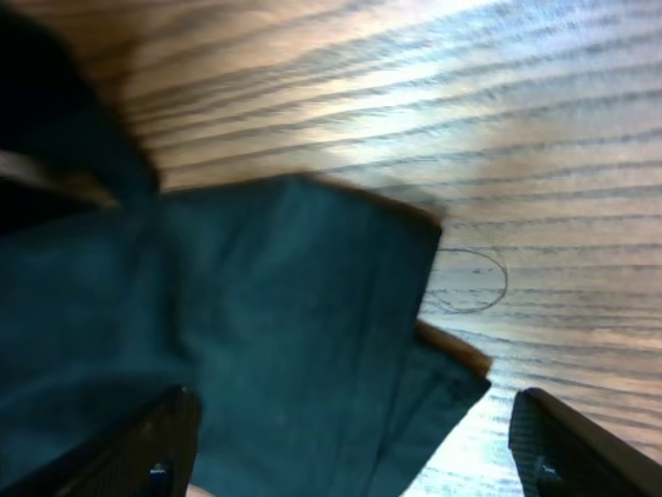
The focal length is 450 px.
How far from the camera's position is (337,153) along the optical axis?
0.170 metres

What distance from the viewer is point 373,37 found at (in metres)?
0.154

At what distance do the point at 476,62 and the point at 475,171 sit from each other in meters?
0.036

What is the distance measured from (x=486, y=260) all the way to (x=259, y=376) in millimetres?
116

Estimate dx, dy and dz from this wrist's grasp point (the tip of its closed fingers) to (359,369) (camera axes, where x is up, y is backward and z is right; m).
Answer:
(-0.017, -0.097, 0.008)

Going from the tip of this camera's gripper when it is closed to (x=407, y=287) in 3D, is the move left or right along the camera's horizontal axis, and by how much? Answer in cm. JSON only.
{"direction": "right", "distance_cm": 2.6}

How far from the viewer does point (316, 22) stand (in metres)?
0.159

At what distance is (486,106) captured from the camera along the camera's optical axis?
0.489ft

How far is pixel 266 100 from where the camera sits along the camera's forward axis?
17.3cm

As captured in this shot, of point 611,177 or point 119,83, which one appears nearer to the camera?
point 611,177

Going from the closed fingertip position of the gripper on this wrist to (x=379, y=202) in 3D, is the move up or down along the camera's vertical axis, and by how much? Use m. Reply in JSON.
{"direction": "up", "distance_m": 0.052}

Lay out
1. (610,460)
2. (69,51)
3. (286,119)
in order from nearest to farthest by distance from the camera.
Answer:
(610,460) → (286,119) → (69,51)

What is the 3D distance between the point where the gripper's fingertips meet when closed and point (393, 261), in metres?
0.087

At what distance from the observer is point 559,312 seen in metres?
0.160

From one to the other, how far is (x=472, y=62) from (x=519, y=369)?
115mm

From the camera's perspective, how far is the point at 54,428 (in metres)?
0.243

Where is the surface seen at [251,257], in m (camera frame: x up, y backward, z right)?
(-0.004, -0.192, -0.033)

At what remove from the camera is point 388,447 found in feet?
0.650

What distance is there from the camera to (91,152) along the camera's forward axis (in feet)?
0.633

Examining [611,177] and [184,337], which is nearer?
[611,177]

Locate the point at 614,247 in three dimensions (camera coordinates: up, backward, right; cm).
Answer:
(0.0, -14.8, 9.8)

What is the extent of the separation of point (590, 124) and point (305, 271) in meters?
0.117

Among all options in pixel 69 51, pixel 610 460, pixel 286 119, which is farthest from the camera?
pixel 69 51

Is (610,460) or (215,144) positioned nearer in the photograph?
(610,460)

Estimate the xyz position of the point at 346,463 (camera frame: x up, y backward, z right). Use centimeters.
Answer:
(-10.0, -20.7, 0.8)

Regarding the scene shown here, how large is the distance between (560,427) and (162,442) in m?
0.068

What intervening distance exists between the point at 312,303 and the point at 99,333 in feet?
0.373
